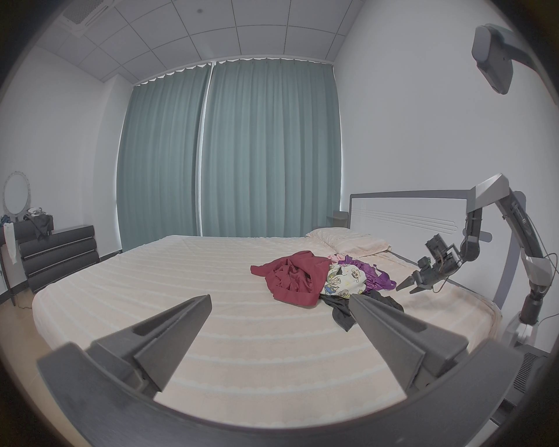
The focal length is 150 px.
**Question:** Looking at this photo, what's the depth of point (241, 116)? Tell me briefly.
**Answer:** Estimated at 1.63 metres.

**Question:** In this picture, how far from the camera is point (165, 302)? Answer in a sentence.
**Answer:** I'd say 0.44 metres.

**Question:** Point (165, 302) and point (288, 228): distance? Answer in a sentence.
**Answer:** My estimate is 1.55 metres.

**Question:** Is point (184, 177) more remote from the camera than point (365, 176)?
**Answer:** yes

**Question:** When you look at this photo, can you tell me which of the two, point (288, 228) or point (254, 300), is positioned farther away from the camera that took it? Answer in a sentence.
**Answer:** Point (288, 228) is the more distant one.

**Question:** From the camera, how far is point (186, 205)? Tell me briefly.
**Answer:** 1.75 metres.

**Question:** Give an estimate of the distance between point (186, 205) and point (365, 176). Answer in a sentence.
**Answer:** That's roughly 2.08 metres.

